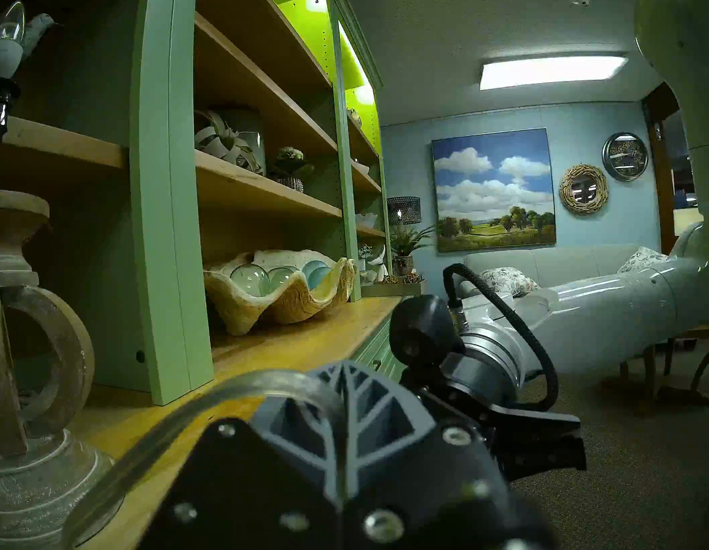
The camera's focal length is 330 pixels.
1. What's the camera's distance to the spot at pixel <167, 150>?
39.6 cm
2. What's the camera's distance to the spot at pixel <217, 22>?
75.7 cm
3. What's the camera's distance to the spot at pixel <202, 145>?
58.5 cm
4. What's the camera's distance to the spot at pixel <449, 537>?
5.0 cm
